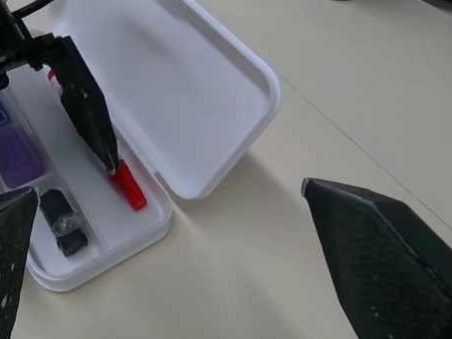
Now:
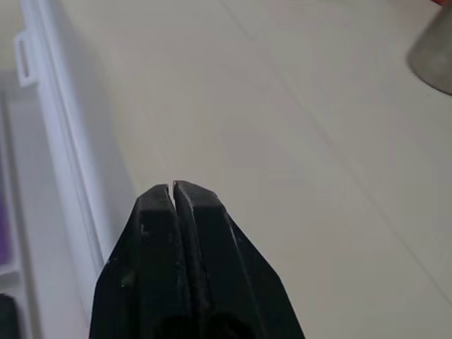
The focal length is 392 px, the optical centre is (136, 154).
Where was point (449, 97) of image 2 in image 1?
[334, 1]
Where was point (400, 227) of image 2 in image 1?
[312, 97]
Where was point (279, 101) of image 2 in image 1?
hidden
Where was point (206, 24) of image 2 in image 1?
out of view
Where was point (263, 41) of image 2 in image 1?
out of view
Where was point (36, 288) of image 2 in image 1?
[70, 185]
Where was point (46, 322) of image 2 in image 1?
[85, 203]
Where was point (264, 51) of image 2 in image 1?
out of view
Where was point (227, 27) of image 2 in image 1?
out of view
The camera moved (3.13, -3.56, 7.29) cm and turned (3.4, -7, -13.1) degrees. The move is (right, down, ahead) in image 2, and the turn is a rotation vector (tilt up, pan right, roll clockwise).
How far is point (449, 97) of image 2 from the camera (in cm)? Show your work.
Same point in image 1: (334, 1)
Lens distortion: too large to triangulate
Estimated depth: about 33.7 cm
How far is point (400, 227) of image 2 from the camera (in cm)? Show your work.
Same point in image 1: (312, 97)
Lens distortion: too large to triangulate
Estimated depth: about 24.2 cm
